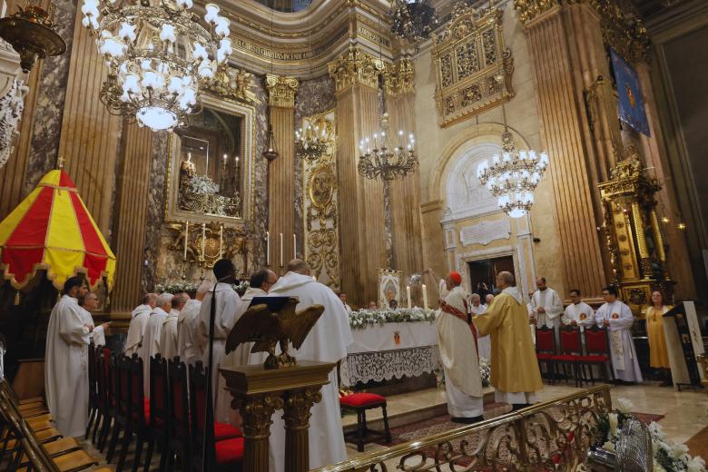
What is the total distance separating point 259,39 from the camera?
1191cm

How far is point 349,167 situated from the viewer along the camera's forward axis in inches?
430

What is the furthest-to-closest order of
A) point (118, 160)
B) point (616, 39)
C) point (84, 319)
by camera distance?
1. point (616, 39)
2. point (118, 160)
3. point (84, 319)

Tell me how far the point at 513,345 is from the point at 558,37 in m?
7.18

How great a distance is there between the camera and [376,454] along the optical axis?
1.50 meters

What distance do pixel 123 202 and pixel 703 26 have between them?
1539cm

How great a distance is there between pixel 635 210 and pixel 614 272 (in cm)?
121

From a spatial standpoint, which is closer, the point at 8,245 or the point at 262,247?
the point at 8,245

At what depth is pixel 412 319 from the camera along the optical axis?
627cm

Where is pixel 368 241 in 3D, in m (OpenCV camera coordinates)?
(0.35, 0.15, 10.41)

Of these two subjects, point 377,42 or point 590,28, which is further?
point 377,42

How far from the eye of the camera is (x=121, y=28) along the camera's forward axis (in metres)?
5.62

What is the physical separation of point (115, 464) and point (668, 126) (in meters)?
15.0

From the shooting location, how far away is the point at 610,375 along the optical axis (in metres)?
7.29

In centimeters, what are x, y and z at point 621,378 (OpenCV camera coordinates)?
(461, 245, 723)

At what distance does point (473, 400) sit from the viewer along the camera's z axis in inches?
193

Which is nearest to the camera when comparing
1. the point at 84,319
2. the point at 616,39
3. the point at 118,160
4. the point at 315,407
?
the point at 315,407

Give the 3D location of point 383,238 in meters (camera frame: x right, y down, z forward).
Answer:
(0.76, 0.06, 10.77)

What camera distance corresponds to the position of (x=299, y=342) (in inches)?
80.4

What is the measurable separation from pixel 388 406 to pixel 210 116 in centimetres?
868

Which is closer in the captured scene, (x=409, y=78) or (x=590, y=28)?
(x=590, y=28)

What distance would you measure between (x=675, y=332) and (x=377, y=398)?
17.3 ft

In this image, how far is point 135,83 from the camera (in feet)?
18.3
